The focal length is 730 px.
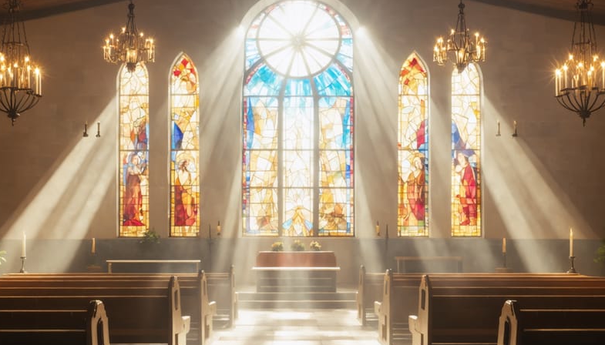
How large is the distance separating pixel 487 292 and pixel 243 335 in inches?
144

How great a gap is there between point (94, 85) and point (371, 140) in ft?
17.4

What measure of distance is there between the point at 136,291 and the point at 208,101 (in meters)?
7.62

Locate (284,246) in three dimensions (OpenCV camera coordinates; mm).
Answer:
(-339, 1363, 13369)

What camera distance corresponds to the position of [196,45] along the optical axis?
13.8 meters

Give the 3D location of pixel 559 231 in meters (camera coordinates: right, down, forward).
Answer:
(4.72, 1.08, 13.43)

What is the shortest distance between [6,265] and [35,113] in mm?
2830

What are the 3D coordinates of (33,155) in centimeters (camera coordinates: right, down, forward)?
(-498, -31, 1348)

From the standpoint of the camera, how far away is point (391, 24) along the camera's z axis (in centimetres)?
1385

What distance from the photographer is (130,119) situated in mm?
13912

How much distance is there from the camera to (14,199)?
526 inches

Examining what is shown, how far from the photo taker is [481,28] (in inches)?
540

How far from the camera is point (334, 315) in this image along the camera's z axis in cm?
1093

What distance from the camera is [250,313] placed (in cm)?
1125

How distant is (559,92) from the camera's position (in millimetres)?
8794

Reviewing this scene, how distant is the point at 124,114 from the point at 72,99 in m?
0.99

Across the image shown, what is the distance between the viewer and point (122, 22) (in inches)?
540

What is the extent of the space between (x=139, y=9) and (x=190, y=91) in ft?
5.94
